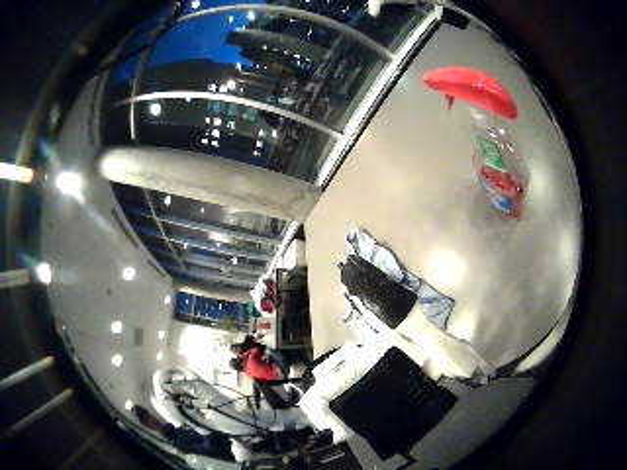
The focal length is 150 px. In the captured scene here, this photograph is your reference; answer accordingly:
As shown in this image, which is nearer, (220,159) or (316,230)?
(316,230)

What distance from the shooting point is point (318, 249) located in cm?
83.6

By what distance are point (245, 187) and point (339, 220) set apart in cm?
135.1

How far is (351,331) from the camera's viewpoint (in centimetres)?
45.2

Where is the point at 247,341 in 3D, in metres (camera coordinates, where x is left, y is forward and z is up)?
(1.197, 2.241, -2.058)

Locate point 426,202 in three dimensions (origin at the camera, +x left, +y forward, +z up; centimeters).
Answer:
(-29.7, 32.3, 7.6)

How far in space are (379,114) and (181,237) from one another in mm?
4966

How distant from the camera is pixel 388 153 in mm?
476

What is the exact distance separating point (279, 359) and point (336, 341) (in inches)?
76.87

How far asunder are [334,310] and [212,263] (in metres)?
5.165

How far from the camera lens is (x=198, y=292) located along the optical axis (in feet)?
15.643

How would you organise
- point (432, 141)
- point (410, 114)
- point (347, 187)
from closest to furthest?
point (432, 141) → point (410, 114) → point (347, 187)

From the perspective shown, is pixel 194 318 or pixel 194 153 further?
pixel 194 318

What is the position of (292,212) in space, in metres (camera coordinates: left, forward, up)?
(0.245, 1.902, 0.252)

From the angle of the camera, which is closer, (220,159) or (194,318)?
(220,159)

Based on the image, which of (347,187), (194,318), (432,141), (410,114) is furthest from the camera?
(194,318)

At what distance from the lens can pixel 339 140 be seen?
68.91 inches

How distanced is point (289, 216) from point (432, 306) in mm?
1861

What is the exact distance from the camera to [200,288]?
4863 mm

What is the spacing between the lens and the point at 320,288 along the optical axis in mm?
725

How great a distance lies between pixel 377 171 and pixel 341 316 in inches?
22.59

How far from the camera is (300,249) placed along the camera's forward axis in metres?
2.396

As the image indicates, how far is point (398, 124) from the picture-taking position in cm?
43.3
